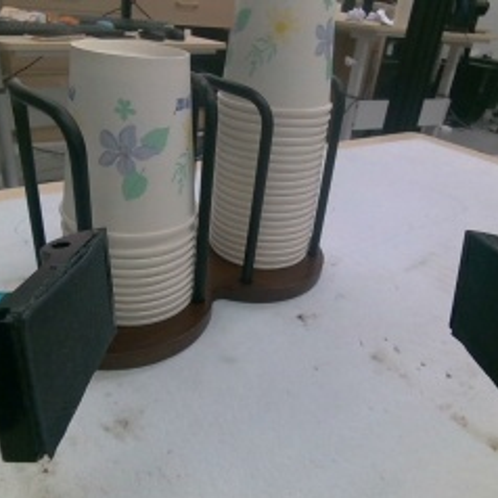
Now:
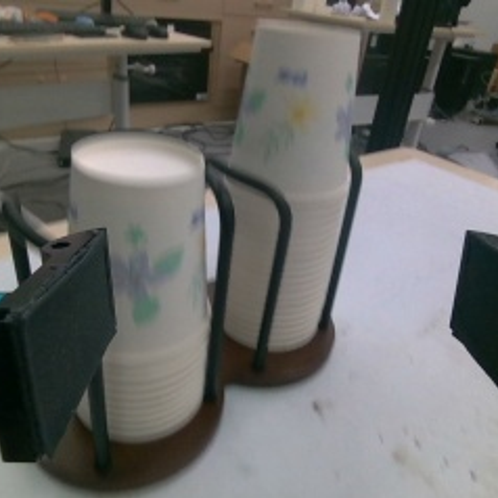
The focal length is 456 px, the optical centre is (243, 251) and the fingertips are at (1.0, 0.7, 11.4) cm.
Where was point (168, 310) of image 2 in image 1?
[156, 190]
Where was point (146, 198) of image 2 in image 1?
[135, 74]
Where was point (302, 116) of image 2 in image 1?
[284, 29]
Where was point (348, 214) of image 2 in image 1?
[332, 137]
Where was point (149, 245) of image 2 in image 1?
[137, 120]
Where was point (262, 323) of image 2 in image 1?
[248, 237]
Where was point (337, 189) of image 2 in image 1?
[320, 107]
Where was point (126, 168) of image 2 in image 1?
[117, 51]
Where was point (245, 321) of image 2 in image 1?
[232, 241]
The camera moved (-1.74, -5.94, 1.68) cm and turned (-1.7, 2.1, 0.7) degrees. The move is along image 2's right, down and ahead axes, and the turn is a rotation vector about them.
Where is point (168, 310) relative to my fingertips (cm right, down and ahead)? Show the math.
Match in image 1: (156, 190)
Lens distortion: small
Without the rotation = (156, 190) rotated by (1.7, -2.1, -0.7) degrees = (137, 177)
Shift in y = 177 - 310 = -133 px
Pixels from centre = 177 - 251 = -74 px
Depth = (focal length * move down - pixels from centre * move ahead) / shift = (456 * (-5.94) - (-74) * 1.68) / (-133) = (-2708.64 - (-124.32)) / (-133) = -2584.32 / (-133) = 19.4 cm
Right of the camera = (x - centre x) * depth / focal length = (168 - 243) * 19.4 / 456 = -3.2 cm
Down from the camera = (y - centre y) * depth / focal length = (310 - 251) * 19.4 / 456 = 2.5 cm
From the fingertips = (right, down, depth) - fingertips = (-3.2, 2.5, 19.4) - (1.0, 0.7, 11.4) = (-4.2, 1.8, 8.0) cm
Would closing now pinch that exact spot? no
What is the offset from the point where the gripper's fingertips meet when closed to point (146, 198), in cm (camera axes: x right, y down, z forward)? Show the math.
Match in image 1: (135, 74)
Lens distortion: small
Without the rotation = (135, 74) rotated by (1.7, -2.1, -0.7) degrees = (113, 58)
Shift in y = 58 - 198 = -140 px
Pixels from centre = 58 - 251 = -193 px
Depth = (focal length * move down - pixels from centre * move ahead) / shift = (456 * (-5.94) - (-193) * 1.68) / (-140) = (-2708.64 - (-324.24)) / (-140) = -2384.4 / (-140) = 17.0 cm
Right of the camera = (x - centre x) * depth / focal length = (146 - 243) * 17.0 / 456 = -3.6 cm
Down from the camera = (y - centre y) * depth / focal length = (198 - 251) * 17.0 / 456 = -2.0 cm
From the fingertips = (right, down, depth) - fingertips = (-3.6, -2.0, 17.0) - (1.0, 0.7, 11.4) = (-4.6, -2.7, 5.6) cm
Would closing now pinch that exact spot? no
